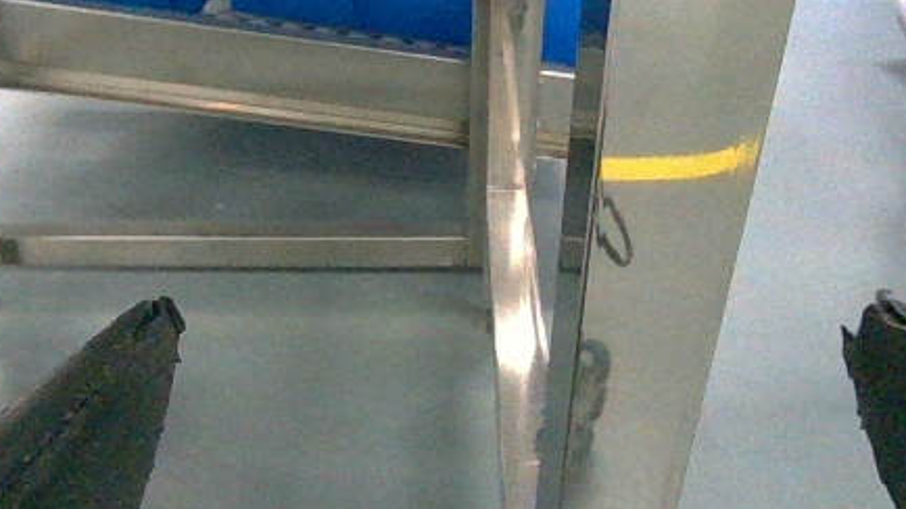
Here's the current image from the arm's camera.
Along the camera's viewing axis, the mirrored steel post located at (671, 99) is 182 mm out.
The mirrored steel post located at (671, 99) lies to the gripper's right.
